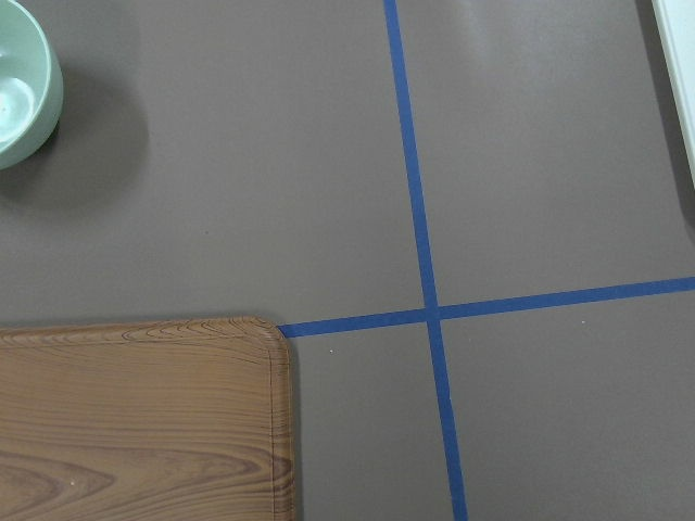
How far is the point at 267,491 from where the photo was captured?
35.0 cm

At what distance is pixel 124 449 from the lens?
0.351 meters

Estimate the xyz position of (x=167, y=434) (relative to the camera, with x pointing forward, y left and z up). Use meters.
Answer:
(0.353, 0.126, -0.120)

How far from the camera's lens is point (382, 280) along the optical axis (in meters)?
0.386

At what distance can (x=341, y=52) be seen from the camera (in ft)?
1.352

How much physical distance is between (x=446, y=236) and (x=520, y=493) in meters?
0.196

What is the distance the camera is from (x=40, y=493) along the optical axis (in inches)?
13.63

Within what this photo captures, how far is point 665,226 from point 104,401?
43.9cm

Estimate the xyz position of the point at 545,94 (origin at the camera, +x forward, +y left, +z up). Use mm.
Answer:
(408, -160, 136)

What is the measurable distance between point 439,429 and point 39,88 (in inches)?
15.66

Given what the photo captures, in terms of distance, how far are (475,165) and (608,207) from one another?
109 mm

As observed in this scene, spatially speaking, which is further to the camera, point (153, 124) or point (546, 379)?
point (153, 124)

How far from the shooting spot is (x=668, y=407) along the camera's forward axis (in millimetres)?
375

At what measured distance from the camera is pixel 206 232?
1.278ft

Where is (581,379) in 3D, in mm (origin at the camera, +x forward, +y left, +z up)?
(377, -174, -87)

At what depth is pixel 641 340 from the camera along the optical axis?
382 millimetres

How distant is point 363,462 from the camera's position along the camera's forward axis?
36.7 centimetres

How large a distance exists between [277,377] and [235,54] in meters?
0.259

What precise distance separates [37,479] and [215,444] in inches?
4.91

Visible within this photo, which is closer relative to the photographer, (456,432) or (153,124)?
(456,432)

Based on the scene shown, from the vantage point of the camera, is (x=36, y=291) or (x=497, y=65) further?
(x=497, y=65)
